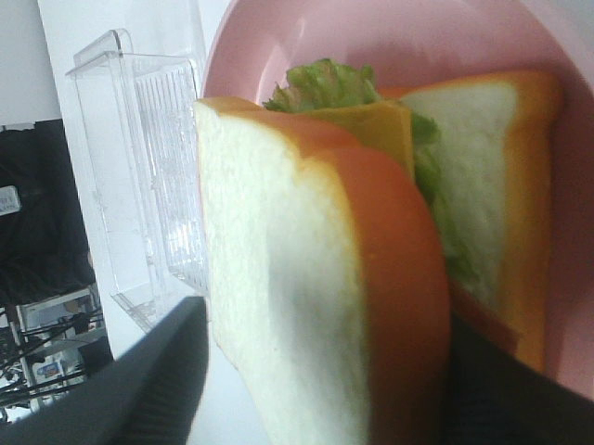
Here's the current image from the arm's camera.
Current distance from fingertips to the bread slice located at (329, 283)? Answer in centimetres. 3.5 centimetres
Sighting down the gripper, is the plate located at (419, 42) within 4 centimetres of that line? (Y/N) N
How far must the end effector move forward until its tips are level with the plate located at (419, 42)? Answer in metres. 0.049 metres
